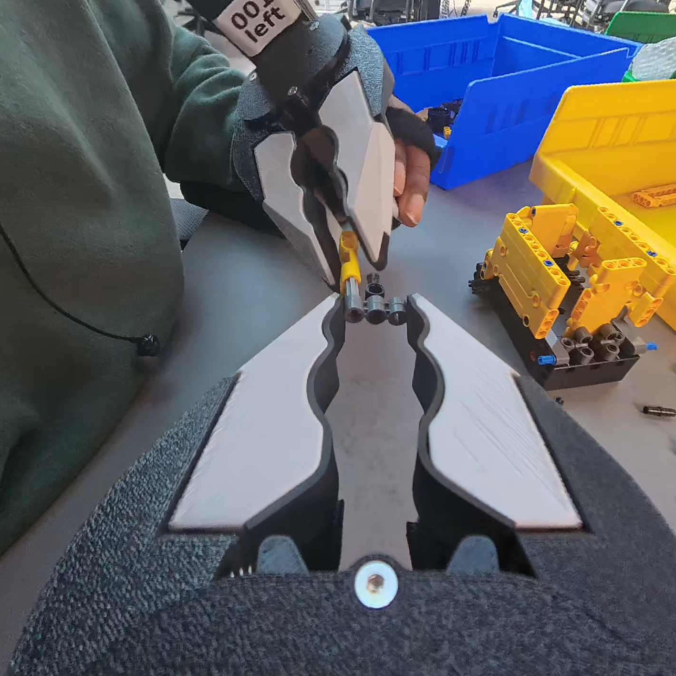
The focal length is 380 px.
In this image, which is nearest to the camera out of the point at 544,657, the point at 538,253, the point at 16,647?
the point at 544,657

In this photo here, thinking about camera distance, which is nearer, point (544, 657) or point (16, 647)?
point (544, 657)

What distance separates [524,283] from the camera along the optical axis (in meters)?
0.216

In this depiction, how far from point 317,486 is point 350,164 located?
13.9 cm

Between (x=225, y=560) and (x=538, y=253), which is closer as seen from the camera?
(x=225, y=560)

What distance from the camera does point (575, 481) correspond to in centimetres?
6.5

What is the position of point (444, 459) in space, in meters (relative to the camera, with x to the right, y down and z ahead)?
(0.021, 0.023, 0.072)

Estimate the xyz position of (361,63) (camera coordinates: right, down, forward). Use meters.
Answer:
(0.012, -0.131, 0.183)

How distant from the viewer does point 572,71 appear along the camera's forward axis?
36.1 cm

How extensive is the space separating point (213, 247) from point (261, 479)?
30.2 cm

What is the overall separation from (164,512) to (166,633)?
0.069 ft

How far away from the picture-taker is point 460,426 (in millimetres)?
78

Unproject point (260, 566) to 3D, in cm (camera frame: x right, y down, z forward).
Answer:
(-1.1, 3.4, 5.9)

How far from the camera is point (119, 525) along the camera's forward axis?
67 mm

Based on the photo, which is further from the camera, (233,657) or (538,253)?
(538,253)

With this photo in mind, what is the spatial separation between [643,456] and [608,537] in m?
0.190

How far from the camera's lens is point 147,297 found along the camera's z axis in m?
0.255

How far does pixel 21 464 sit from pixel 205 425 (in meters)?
0.167

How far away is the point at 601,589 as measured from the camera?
0.051 m

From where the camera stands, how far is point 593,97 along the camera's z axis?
30.5cm

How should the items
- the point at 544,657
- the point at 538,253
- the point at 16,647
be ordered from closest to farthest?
the point at 544,657 < the point at 16,647 < the point at 538,253

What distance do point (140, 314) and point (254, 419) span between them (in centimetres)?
19.5

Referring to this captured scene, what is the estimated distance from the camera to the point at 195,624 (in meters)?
0.050
